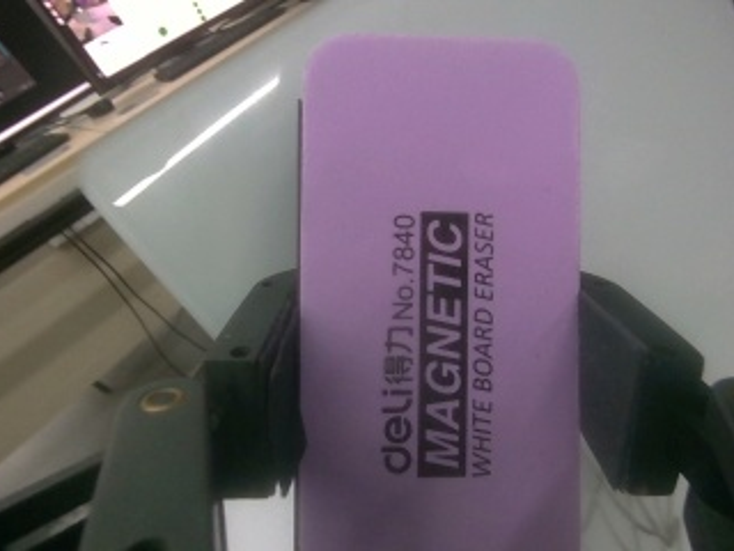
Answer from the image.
Judging from the image, how far is the eraser seen at x=436, y=311 from pixel x=143, y=28? [inches] Number only.

63

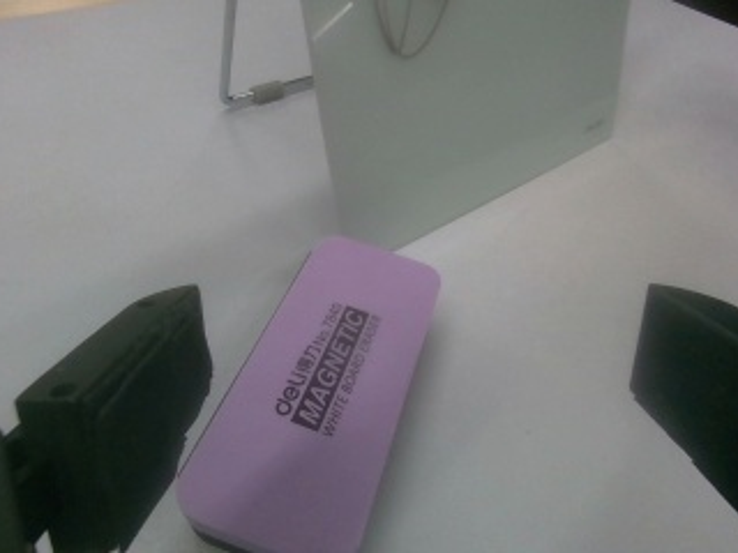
Judging from the image, how far is the eraser seen at x=314, y=385 from pixel x=423, y=192? [inches] Number only.

5

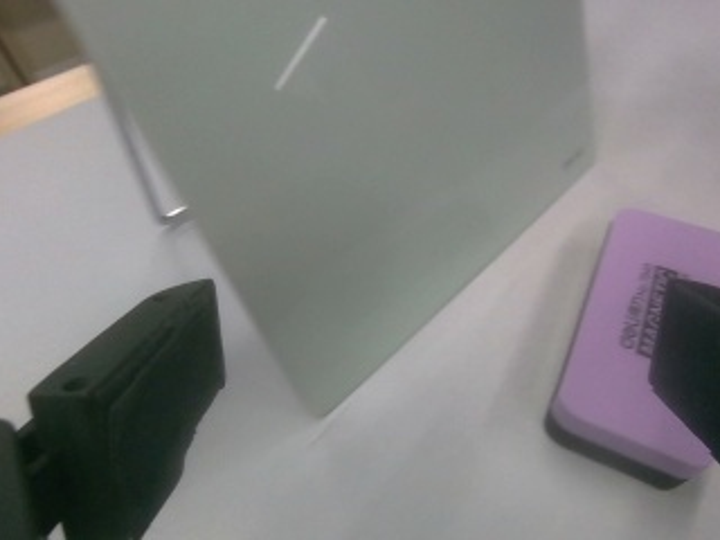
Judging from the image, how far is pixel x=262, y=464 from the board seen at x=361, y=169? [inches] Number only.

4

